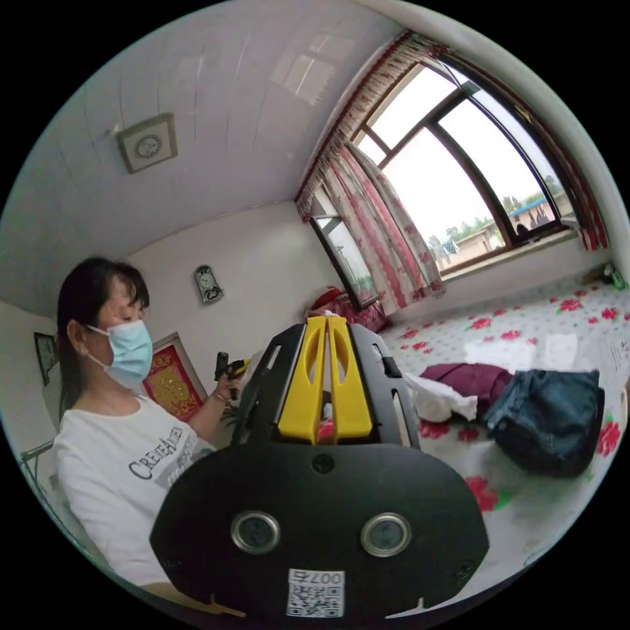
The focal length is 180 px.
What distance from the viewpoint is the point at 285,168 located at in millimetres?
2301

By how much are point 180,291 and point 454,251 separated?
4013mm

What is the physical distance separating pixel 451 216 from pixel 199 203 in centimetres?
354.3

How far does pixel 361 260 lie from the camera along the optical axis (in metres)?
2.961

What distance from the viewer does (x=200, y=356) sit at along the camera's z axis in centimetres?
247.0

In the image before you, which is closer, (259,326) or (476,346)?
(476,346)

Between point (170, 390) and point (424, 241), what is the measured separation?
4.281 meters

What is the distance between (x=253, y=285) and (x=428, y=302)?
260.3 centimetres

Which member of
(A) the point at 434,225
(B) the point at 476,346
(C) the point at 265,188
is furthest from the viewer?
(C) the point at 265,188

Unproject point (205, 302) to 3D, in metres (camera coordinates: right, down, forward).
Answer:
(-1.694, -0.291, 2.546)

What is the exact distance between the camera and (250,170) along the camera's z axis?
6.680 ft

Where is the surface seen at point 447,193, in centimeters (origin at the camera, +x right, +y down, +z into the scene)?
(163.9, -158.8, 159.8)

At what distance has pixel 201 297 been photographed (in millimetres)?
2543

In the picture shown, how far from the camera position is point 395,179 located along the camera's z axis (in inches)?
80.97

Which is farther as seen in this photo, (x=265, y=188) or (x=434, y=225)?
(x=265, y=188)

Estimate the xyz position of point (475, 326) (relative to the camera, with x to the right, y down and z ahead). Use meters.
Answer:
(1.554, 0.046, 1.395)

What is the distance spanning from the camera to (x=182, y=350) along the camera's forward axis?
245.6 cm

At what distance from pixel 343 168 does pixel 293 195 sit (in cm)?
115.5

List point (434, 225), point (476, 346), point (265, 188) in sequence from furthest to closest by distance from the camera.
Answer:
point (265, 188) → point (434, 225) → point (476, 346)

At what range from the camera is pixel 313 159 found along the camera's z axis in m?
2.306

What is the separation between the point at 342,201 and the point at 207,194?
210.9 centimetres

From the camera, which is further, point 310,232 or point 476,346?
point 310,232

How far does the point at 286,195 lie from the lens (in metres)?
2.977
